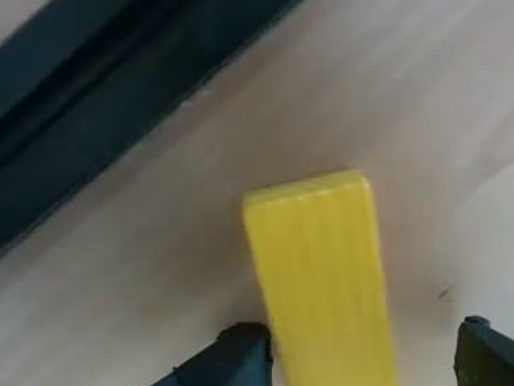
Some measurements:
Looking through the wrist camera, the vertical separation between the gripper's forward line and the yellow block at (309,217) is 3.3 cm up.
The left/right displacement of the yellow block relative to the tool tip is 1.2 cm left.
